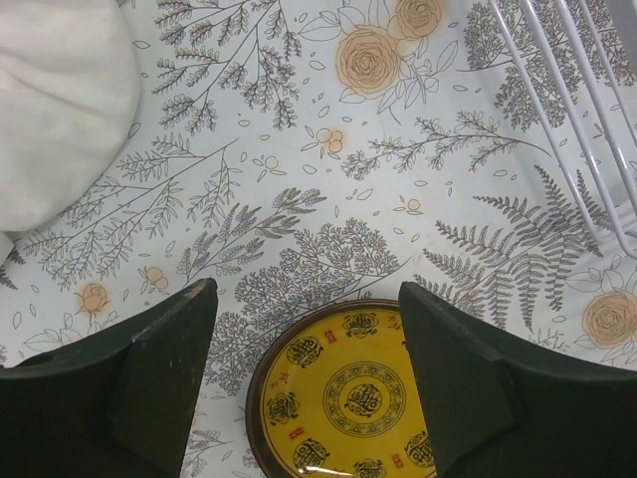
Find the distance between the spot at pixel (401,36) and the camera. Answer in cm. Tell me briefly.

Depth: 23cm.

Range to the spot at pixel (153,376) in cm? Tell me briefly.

Close to 9cm.

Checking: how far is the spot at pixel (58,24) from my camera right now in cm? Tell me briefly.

Around 19cm.

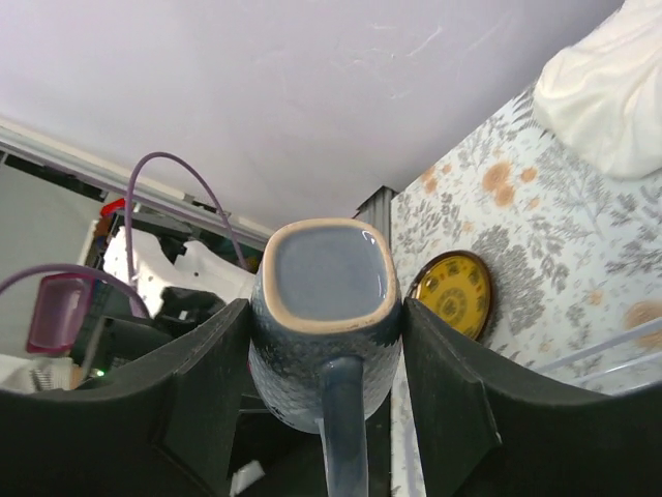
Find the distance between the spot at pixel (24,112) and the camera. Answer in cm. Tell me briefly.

Depth: 74cm.

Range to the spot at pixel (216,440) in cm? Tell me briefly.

Close to 10cm.

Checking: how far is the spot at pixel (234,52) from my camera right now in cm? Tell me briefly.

Around 61cm.

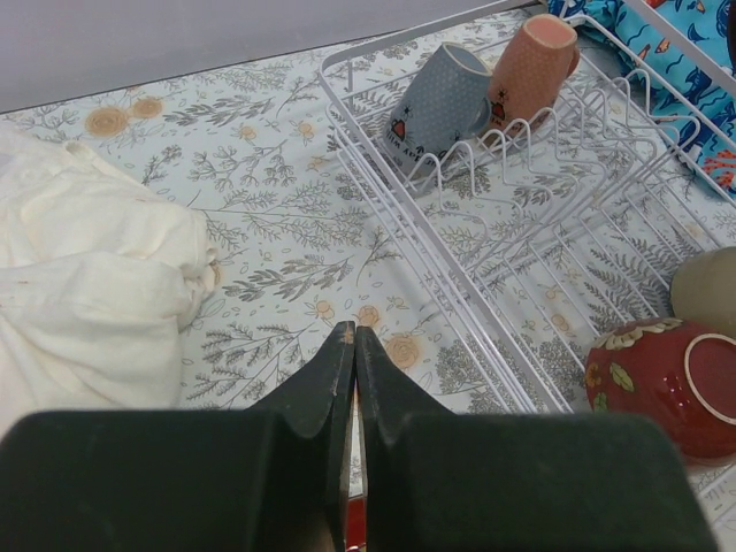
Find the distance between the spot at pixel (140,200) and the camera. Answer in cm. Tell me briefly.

Depth: 36cm.

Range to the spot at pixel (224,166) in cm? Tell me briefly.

Close to 43cm.

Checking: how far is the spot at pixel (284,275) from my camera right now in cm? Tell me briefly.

Around 39cm.

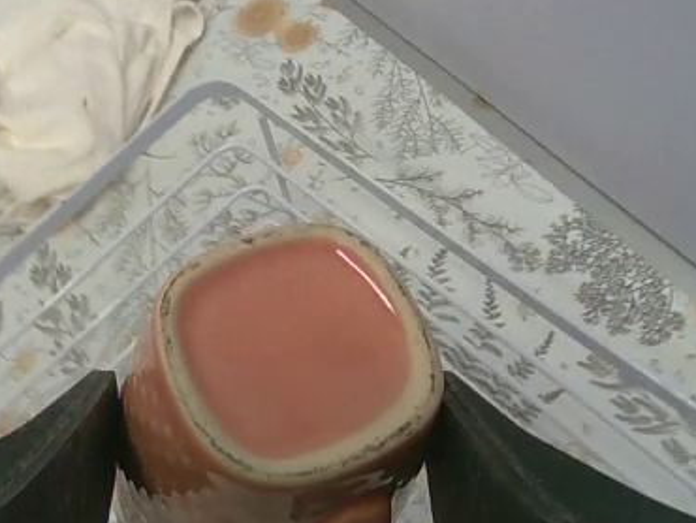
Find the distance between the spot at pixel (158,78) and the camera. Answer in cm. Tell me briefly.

Depth: 51cm.

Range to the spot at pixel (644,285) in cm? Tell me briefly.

Close to 37cm.

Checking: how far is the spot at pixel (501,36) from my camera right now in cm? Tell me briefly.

Around 41cm.

